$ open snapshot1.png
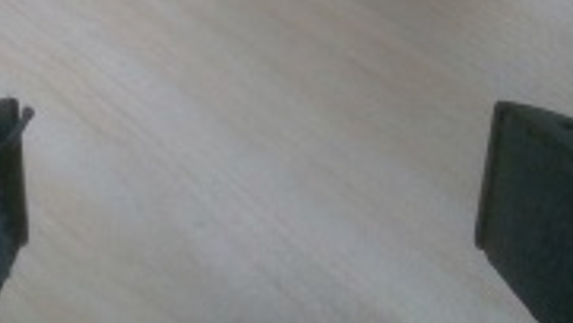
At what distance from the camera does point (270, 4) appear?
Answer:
175 millimetres
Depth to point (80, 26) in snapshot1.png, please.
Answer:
170 millimetres
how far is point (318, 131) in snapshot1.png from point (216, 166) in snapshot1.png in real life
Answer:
24 millimetres
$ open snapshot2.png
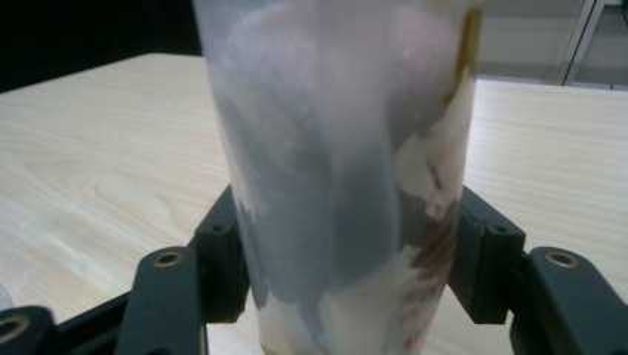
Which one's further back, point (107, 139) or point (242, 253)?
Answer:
Point (107, 139)
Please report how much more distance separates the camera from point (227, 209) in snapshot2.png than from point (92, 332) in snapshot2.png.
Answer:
21 millimetres
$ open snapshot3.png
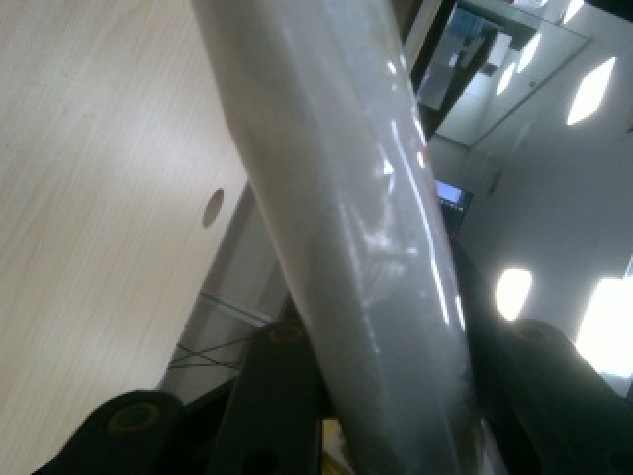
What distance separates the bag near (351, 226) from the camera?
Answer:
63 millimetres
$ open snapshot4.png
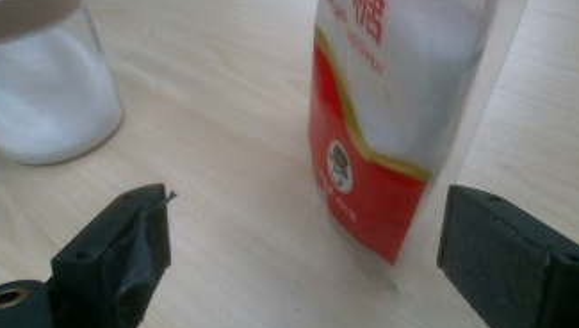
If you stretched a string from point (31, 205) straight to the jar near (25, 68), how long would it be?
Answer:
72 millimetres
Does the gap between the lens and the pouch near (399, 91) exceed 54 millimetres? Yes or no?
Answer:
Yes
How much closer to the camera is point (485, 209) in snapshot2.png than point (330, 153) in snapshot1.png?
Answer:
76 millimetres
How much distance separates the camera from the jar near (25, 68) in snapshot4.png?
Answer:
180 millimetres
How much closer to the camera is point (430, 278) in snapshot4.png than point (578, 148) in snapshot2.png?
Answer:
87 millimetres
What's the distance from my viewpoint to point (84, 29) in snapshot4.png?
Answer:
201 millimetres
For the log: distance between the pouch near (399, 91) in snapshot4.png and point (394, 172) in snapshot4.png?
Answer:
28 millimetres
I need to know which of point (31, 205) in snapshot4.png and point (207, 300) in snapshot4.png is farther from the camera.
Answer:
Point (31, 205) in snapshot4.png
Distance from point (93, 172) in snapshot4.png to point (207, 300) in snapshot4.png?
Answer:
109 millimetres
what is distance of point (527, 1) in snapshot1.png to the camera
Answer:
179 millimetres
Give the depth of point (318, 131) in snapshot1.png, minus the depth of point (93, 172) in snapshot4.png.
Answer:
-57 millimetres
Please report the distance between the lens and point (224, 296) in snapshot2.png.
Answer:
72 millimetres
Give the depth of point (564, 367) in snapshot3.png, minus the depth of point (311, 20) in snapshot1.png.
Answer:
-109 millimetres
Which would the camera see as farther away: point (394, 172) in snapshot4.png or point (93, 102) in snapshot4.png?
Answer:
Point (93, 102) in snapshot4.png
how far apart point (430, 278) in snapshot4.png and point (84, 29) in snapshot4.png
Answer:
209 millimetres
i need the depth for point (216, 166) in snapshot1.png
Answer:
152 millimetres
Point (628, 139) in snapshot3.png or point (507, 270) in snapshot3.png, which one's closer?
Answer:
Point (628, 139) in snapshot3.png
